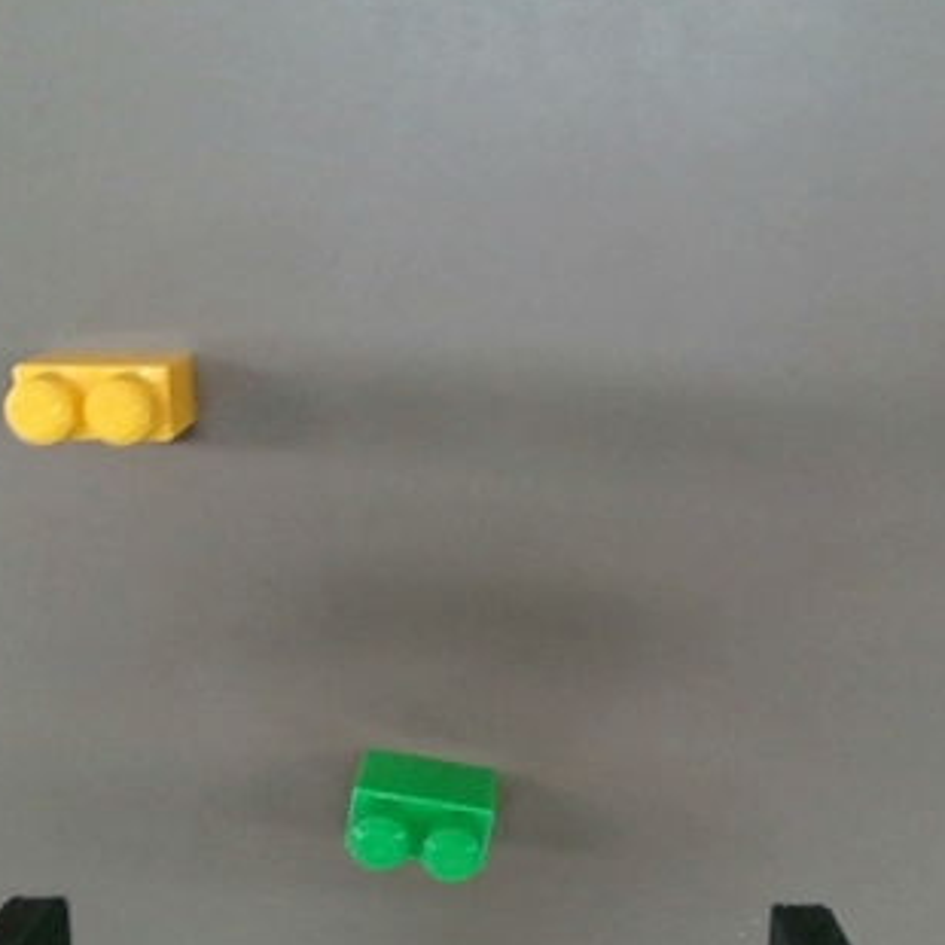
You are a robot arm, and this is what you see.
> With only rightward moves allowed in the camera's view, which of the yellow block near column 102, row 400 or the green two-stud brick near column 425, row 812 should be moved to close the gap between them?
The yellow block.
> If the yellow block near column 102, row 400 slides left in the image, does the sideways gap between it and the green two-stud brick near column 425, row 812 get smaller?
No.
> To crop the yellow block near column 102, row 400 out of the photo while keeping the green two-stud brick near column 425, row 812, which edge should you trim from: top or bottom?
Top.
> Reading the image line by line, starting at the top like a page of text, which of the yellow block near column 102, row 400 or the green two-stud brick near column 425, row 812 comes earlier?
The yellow block.
